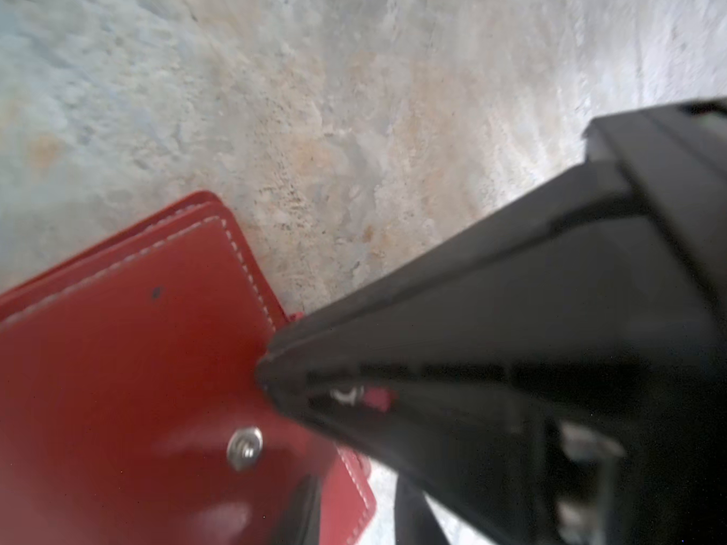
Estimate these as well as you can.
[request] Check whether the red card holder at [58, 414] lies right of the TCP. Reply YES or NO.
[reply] NO
